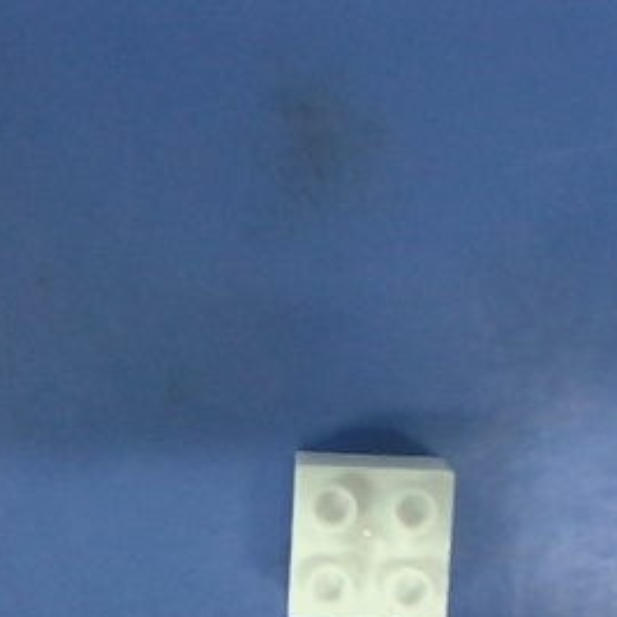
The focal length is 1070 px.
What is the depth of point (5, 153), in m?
0.25
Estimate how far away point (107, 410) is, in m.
0.25
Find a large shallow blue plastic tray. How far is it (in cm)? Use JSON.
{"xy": [84, 149], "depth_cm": 25.1}
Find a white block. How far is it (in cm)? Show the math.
Pixel: (370, 516)
Edge pixels: (291, 535), (448, 544)
Apparent span = sqrt((448 - 291)^2 + (544 - 535)^2) = 157 px
True span ≈ 3.5 cm
Distance from the camera = focal length * true span / apparent span = 1070 * 3.5 / 157 = 23.9 cm
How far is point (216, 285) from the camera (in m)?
0.25
